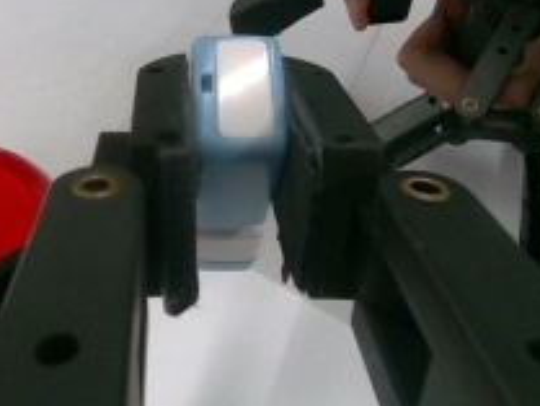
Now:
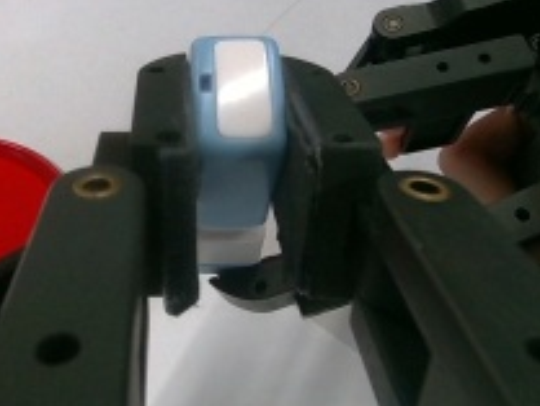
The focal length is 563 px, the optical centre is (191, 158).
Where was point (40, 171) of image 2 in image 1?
[24, 175]
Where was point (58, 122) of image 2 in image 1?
[32, 120]
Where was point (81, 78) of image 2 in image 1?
[49, 75]
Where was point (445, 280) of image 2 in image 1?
on the gripper
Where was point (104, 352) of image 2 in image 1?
on the gripper
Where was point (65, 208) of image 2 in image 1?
on the gripper
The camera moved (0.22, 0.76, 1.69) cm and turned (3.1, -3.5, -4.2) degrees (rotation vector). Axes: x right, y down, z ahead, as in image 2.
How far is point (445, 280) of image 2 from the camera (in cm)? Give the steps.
Same point in image 1: it moves with the camera, so can't triangulate
Depth ≈ 6.2 cm
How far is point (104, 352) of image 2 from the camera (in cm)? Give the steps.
Same point in image 1: it moves with the camera, so can't triangulate
Depth ≈ 5.5 cm
